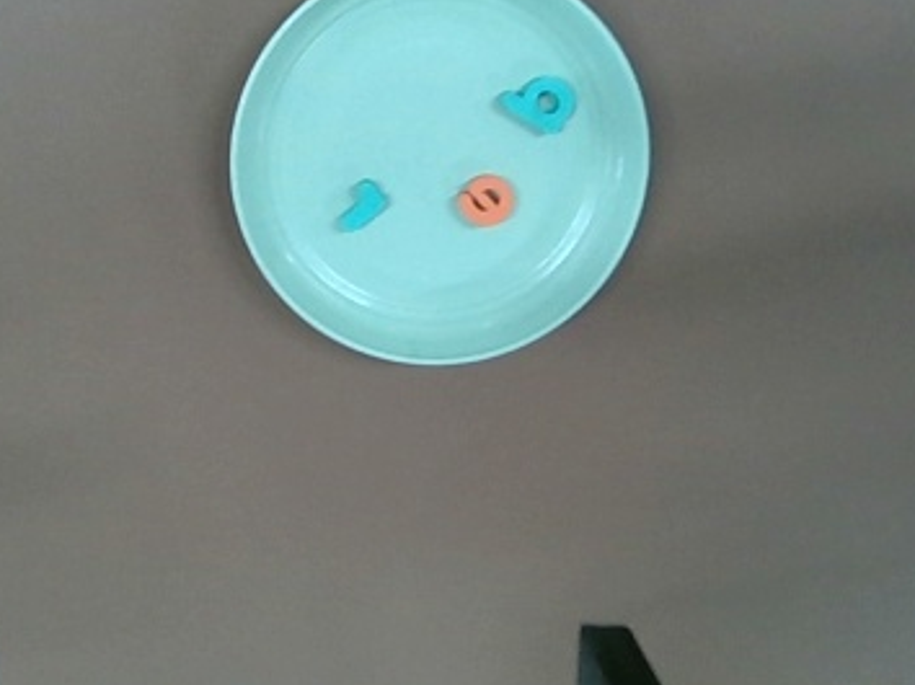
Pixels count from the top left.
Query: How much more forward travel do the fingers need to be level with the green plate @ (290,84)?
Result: 0.330 m.
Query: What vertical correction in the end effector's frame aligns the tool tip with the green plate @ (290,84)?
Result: Up 0.118 m.
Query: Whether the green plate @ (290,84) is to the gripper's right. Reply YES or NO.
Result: NO.
